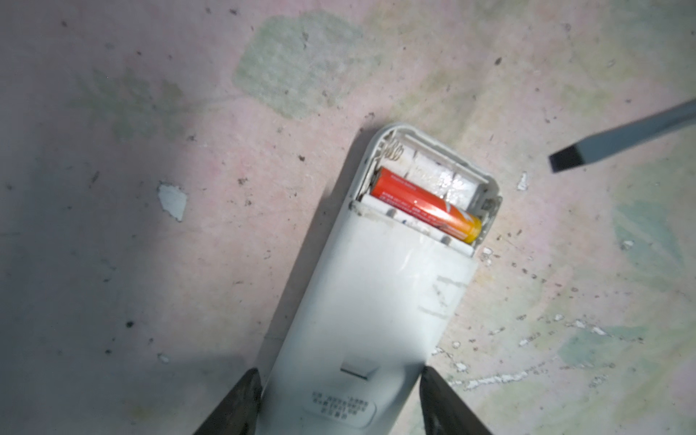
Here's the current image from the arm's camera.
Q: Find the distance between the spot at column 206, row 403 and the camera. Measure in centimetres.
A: Approximately 11 cm.
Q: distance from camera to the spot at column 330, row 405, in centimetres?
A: Approximately 9 cm.
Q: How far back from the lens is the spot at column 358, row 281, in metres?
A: Approximately 0.08 m.
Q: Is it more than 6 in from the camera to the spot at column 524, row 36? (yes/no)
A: No.
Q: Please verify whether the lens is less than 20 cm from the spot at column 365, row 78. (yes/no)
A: Yes.
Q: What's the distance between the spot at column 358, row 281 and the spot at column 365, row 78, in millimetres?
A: Approximately 68 mm.
